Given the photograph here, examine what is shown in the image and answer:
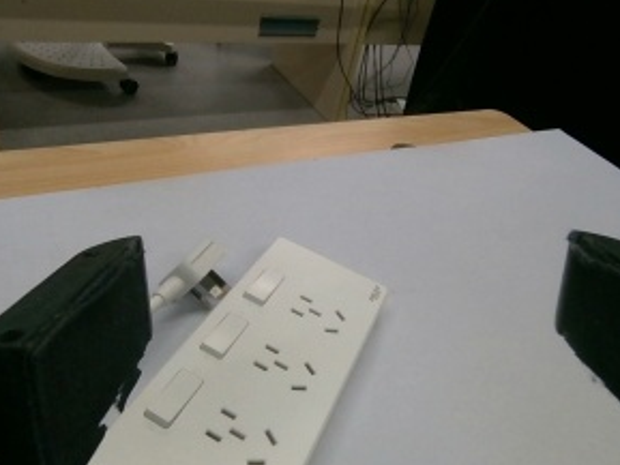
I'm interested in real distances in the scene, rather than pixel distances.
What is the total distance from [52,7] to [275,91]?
0.993m

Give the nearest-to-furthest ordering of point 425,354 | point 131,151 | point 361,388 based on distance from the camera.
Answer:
point 361,388, point 425,354, point 131,151

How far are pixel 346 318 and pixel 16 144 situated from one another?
1466 millimetres

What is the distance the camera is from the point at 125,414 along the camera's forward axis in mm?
214

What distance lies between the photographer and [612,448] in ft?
0.926

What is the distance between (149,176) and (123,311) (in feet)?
1.201

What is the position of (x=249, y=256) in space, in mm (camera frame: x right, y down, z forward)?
(-44, 17, 344)

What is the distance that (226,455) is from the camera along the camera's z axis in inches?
8.29

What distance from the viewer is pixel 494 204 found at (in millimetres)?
468

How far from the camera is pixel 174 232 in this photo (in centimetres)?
34.6

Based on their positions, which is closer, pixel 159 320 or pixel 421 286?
pixel 159 320

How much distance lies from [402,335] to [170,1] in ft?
4.248

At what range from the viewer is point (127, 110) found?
1.661m

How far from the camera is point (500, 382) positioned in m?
0.303

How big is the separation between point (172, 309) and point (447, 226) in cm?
25.2

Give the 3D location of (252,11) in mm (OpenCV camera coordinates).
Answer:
(-179, -682, 1424)

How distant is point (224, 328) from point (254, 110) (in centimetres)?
168.2

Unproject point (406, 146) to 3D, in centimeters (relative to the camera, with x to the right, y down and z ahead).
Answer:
(11.6, -10.4, 56.2)

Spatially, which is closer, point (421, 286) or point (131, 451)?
point (131, 451)

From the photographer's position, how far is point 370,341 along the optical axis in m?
0.307

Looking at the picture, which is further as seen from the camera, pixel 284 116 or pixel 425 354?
pixel 284 116

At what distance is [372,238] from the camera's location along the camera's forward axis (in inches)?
15.28

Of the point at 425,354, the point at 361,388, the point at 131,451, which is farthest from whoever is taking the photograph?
the point at 425,354
